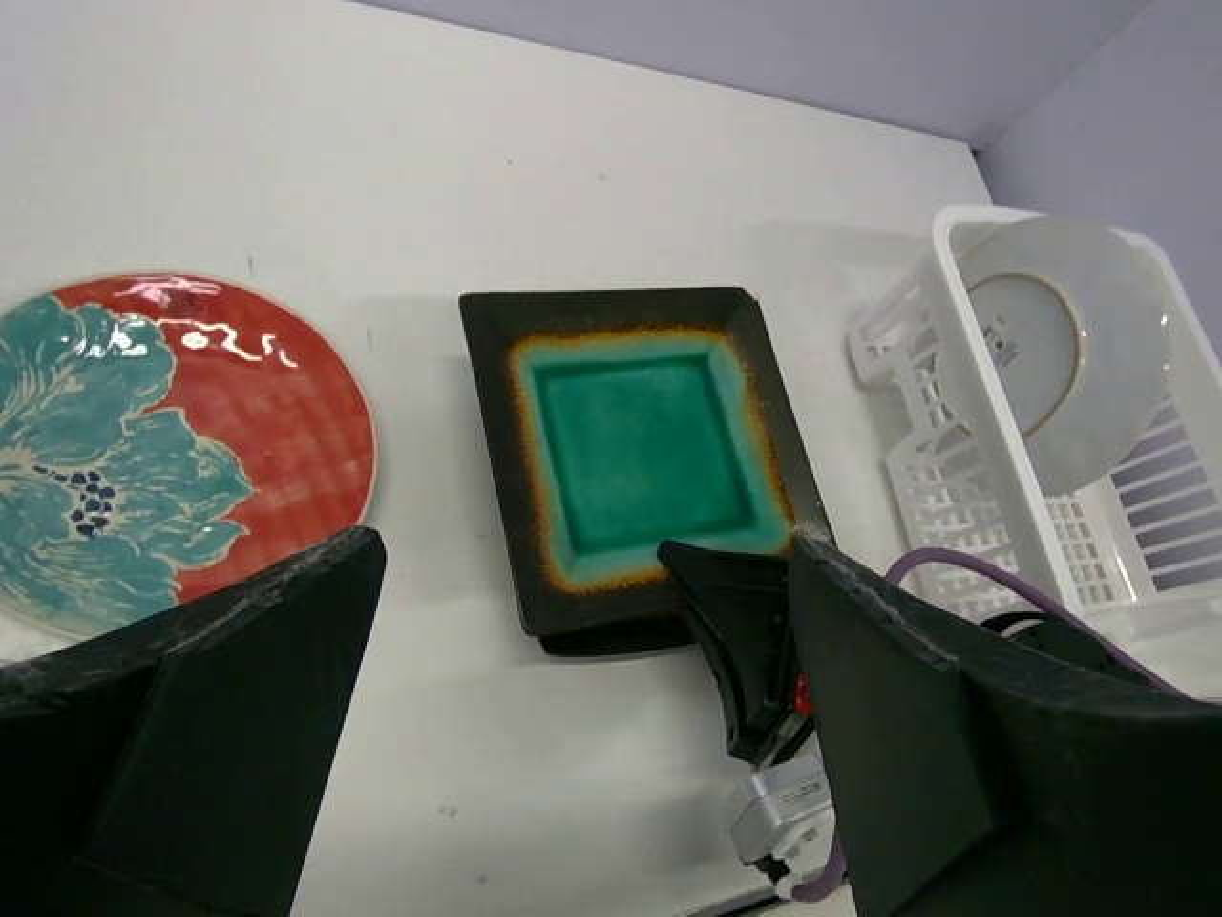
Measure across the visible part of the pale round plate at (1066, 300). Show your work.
Actual size ≈ 18.4 cm
Opposite edges: (1038, 218), (1127, 453)
Apparent size = √((1127 - 1038)² + (453 - 218)²) = 251 px
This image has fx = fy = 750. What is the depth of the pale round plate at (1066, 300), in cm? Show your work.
Depth = focal length · actual size / apparent size = 750 · 18.4 / 251 = 55.0 cm
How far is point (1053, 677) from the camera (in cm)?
7.7
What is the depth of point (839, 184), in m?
0.766
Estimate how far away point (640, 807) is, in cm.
45.3
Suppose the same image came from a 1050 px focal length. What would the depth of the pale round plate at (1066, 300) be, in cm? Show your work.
Depth = focal length · actual size / apparent size = 1050 · 18.4 / 251 = 77.0 cm
